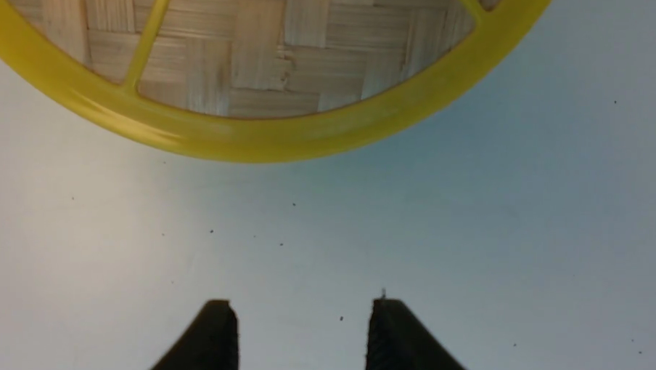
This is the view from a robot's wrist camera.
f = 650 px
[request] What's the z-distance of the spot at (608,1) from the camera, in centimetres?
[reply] 23.1
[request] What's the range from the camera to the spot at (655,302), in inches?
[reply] 10.2
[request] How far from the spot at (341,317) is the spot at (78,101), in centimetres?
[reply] 11.8
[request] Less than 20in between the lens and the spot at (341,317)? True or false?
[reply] true
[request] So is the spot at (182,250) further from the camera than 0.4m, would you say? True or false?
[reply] false
